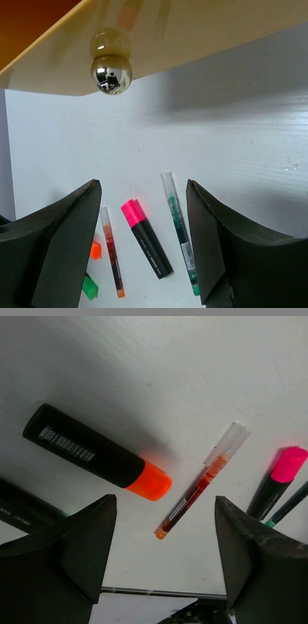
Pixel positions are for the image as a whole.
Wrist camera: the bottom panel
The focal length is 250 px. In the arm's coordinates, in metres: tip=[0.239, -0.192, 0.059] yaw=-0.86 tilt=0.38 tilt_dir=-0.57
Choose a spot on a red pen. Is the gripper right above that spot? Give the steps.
Red pen: pixel (201, 481)
Spot straight below the gripper: (145, 456)
Offset right in the image: about 0.048 m
Offset up in the image: about -0.044 m
Image right, in the arm's axes = (cos(yaw), sin(yaw)) = (cos(-0.86), sin(-0.86)) = (0.652, -0.758)
Image up, in the arm's axes = (-sin(yaw), cos(yaw)) = (0.758, 0.652)
Move = offset right * image right + offset up * image up = 0.048 * (0.652, -0.758) + (-0.044) * (0.758, 0.652) = (-0.002, -0.065) m
Goal = tip + move = (0.239, -0.192) + (-0.002, -0.065) = (0.237, -0.257) m
Distance to move = sqrt((-0.002)^2 + (-0.065)^2) = 0.065 m
Lined up (within 0.02 m)? 0.065 >= 0.02, so no
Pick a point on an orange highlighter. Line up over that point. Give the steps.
Orange highlighter: pixel (95, 452)
Spot straight below the gripper: (145, 456)
Offset right in the image: about -0.032 m
Offset up in the image: about 0.018 m
Image right, in the arm's axes = (cos(yaw), sin(yaw)) = (cos(-0.86), sin(-0.86)) = (0.652, -0.758)
Image up, in the arm's axes = (-sin(yaw), cos(yaw)) = (0.758, 0.652)
Move = offset right * image right + offset up * image up = -0.032 * (0.652, -0.758) + 0.018 * (0.758, 0.652) = (-0.007, 0.036) m
Goal = tip + move = (0.239, -0.192) + (-0.007, 0.036) = (0.232, -0.156) m
Distance to move = sqrt((-0.007)^2 + 0.036^2) = 0.037 m
Lined up before the move (within 0.02 m)? 0.037 >= 0.02, so no
